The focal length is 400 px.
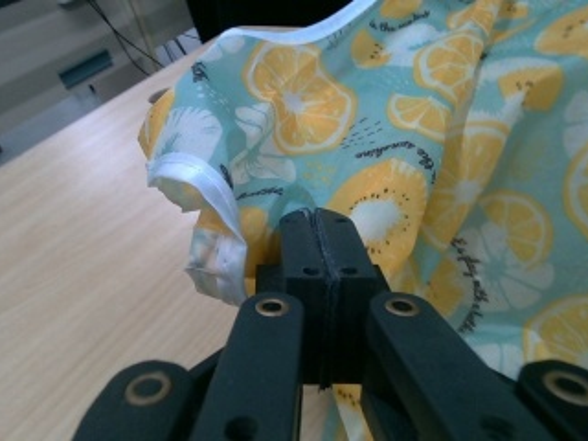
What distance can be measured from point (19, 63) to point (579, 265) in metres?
1.569

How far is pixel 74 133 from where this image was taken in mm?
497

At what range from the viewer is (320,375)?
3.36 inches

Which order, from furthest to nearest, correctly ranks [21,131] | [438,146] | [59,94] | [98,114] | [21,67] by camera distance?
1. [21,131]
2. [59,94]
3. [21,67]
4. [98,114]
5. [438,146]

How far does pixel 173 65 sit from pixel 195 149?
23.45 inches

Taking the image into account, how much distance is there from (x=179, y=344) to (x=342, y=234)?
0.181 meters

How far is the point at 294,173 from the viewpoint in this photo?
0.155m

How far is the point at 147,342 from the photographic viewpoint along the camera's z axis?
0.249 meters

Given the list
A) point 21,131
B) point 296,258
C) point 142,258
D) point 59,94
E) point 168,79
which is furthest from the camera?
point 21,131

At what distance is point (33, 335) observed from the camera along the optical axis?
0.266m

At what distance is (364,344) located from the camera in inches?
3.30

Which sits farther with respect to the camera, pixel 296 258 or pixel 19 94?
pixel 19 94

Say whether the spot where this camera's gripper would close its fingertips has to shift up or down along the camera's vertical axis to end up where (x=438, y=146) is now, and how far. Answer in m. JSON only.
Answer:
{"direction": "up", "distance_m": 0.034}

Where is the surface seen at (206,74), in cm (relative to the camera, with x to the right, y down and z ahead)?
(-3.0, -5.1, 13.6)

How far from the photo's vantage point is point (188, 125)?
10.8 centimetres

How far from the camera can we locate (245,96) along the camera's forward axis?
0.487 feet

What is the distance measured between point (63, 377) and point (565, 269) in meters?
0.273

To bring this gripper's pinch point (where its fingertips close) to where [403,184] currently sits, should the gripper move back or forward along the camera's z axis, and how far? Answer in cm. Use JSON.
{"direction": "forward", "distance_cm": 2.6}

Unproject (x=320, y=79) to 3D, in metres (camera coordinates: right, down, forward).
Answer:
(0.011, -0.059, 0.167)

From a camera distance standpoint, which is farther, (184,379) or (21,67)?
(21,67)

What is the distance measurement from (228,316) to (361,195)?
0.493 feet

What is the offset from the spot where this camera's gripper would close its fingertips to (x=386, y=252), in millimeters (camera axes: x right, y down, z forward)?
(27, 4, 20)

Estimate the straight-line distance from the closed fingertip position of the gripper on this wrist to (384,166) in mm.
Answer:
50

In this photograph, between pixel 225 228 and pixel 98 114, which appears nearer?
pixel 225 228

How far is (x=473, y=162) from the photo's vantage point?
165 mm

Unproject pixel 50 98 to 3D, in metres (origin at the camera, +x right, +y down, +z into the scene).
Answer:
(-0.865, -0.435, 1.350)

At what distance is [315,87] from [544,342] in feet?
0.457
